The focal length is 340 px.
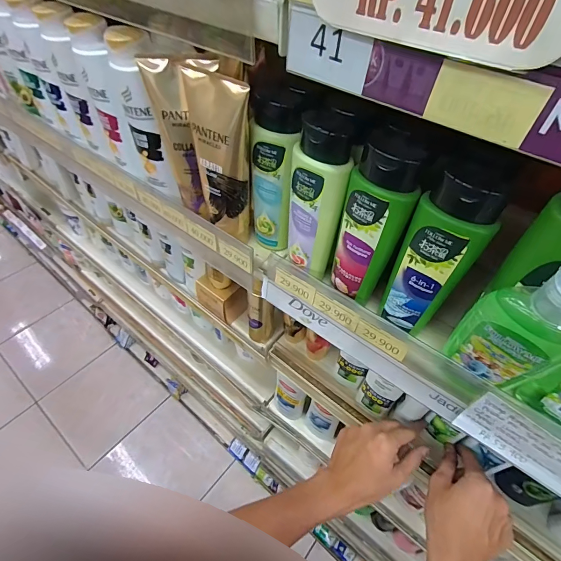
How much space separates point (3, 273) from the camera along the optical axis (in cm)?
216.7

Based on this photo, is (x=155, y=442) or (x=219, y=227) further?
(x=155, y=442)

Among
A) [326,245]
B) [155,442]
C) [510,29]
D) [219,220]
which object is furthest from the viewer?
[155,442]

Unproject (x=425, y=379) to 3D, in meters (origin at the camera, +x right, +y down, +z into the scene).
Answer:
(0.139, 0.095, 0.326)

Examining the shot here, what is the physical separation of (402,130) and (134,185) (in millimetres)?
349

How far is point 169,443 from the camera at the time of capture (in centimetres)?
148.7

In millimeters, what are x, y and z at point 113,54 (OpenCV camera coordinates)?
(-163, -219, 331)

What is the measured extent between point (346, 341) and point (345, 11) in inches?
11.24

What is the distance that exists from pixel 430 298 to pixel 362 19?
20.8cm

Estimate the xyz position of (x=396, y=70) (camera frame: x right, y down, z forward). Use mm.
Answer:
(64, -116, 189)

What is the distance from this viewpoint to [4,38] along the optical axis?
466 mm

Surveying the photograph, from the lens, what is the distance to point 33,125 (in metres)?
0.60

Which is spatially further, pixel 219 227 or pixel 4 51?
pixel 4 51

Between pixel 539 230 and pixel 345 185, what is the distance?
13.8cm

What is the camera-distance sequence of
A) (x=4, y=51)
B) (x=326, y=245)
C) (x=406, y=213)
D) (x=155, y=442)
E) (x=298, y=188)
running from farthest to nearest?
(x=155, y=442) > (x=4, y=51) > (x=326, y=245) > (x=298, y=188) > (x=406, y=213)

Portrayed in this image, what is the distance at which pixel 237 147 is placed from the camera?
1.062ft

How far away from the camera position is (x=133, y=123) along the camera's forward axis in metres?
0.38

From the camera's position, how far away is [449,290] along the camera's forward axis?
28.7cm

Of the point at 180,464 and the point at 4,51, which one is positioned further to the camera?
the point at 180,464

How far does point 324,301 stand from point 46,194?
1290 mm

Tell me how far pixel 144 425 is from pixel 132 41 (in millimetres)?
1567

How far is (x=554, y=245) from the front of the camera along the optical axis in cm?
21.3

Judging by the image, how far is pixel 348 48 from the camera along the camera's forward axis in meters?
0.20
